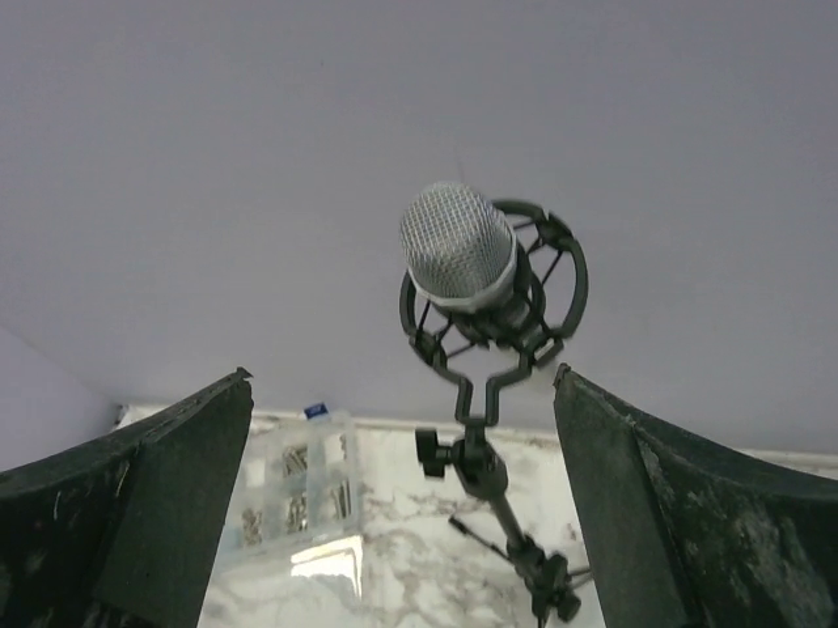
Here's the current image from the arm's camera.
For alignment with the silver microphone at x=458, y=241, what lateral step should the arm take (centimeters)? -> 2.1 right
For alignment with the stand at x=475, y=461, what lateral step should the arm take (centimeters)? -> 3.0 right
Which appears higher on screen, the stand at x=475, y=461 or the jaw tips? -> The jaw tips.
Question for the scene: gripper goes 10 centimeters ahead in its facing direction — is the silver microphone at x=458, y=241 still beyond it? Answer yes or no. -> No.
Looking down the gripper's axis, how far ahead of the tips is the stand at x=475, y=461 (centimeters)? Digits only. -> 1.8
